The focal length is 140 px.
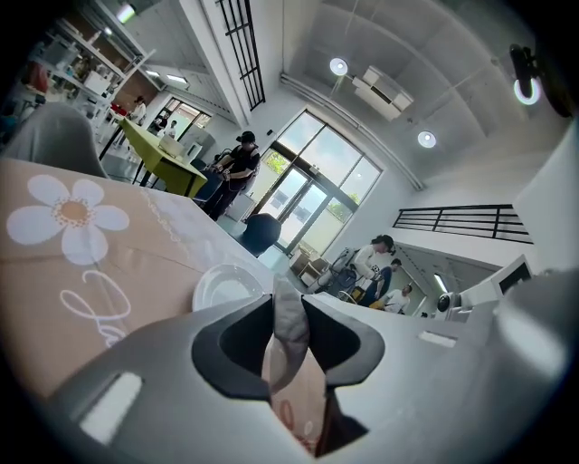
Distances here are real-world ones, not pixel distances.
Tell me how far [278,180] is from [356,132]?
3.12 metres

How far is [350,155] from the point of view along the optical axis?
3983mm

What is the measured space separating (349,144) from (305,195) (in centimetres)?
237.0

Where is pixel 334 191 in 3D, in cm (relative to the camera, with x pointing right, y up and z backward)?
(140.7, 120.3, -409.2)

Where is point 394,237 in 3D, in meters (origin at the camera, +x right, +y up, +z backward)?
(3.112, -0.236, -3.449)

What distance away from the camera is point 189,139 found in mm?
3048

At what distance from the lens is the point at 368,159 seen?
3978mm

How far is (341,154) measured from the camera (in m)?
3.98

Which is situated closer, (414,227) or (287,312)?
(287,312)

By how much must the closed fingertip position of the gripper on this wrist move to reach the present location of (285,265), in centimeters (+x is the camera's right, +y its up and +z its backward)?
(-10.9, -84.9, -323.4)

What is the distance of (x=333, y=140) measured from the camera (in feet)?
12.90

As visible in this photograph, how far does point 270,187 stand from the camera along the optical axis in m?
4.12

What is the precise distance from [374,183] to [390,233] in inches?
66.19

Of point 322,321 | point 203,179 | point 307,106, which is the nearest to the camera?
point 322,321

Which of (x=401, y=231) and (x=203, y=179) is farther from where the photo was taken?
(x=401, y=231)

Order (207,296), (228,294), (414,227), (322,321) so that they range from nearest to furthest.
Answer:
(322,321)
(207,296)
(228,294)
(414,227)

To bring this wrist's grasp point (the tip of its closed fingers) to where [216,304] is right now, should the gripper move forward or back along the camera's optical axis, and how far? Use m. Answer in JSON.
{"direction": "forward", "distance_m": 0.040}

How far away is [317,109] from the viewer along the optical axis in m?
3.64

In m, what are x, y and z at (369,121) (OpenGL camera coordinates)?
(2.516, 3.398, -3.260)

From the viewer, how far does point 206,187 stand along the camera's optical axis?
1.65m

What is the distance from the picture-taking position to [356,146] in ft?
12.70

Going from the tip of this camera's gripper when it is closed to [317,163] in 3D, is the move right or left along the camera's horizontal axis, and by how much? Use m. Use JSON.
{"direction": "right", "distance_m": 0.864}

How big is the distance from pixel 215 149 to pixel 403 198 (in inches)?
249.41

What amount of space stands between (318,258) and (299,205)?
1.74 meters

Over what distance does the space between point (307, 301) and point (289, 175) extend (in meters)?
4.42

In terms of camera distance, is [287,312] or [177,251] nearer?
[287,312]

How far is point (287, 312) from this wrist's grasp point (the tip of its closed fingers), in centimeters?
2.3
